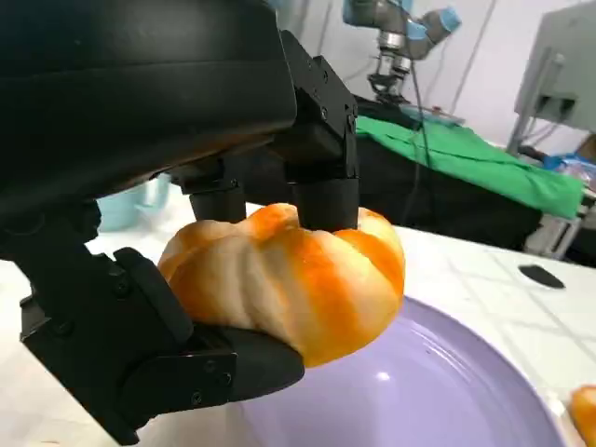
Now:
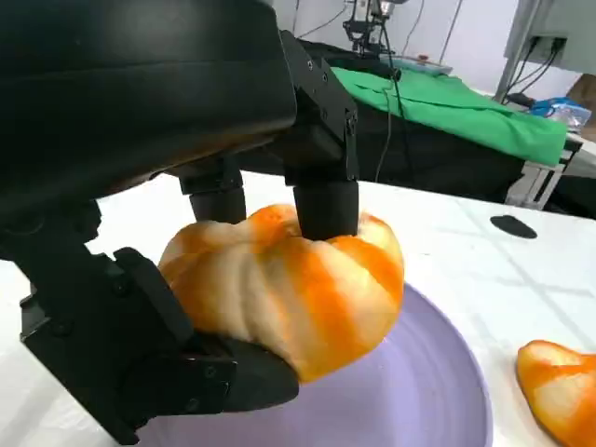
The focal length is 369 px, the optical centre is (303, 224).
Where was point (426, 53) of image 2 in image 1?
[439, 105]
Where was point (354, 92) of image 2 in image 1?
[386, 143]
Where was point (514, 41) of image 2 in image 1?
[524, 98]
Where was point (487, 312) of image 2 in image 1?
[533, 358]
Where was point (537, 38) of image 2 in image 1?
[546, 98]
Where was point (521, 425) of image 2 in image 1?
out of view
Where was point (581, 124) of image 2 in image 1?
[592, 180]
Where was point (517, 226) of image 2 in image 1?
[545, 276]
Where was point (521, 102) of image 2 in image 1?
[533, 156]
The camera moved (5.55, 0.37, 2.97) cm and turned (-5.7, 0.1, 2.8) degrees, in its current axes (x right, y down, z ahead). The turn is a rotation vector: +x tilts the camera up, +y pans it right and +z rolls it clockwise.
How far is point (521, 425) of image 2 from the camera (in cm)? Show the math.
Match in image 1: out of view, so can't triangulate
Depth by eye ≈ 20.7 cm
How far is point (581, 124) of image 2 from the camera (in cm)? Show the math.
Match in image 1: (592, 180)
Lens distortion: too large to triangulate
Depth by eye ≈ 89.1 cm
